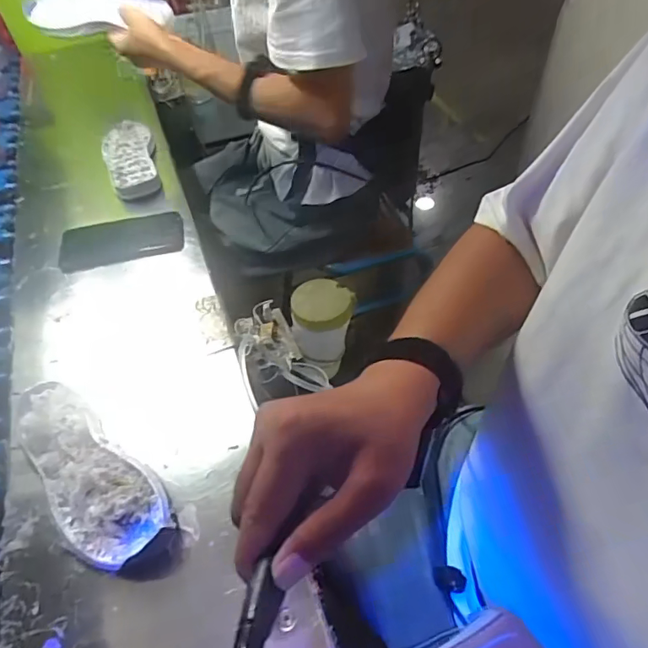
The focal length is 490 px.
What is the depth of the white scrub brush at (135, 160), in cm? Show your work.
Opposite edges: (121, 121), (140, 199)
Real size across the view ~ 12.7 cm
Size in the image = sqrt((140 - 121)**2 + (199 - 121)**2) = 80 px
Distance = focal length * real size / size in the image = 490 * 12.7 / 80 = 77.8 cm
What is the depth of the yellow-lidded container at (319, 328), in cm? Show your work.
Opposite edges: (330, 279), (310, 362)
Real size across the view ~ 11.2 cm
Size in the image = sqrt((330 - 310)**2 + (362 - 279)**2) = 85 px
Distance = focal length * real size / size in the image = 490 * 11.2 / 85 = 64.6 cm
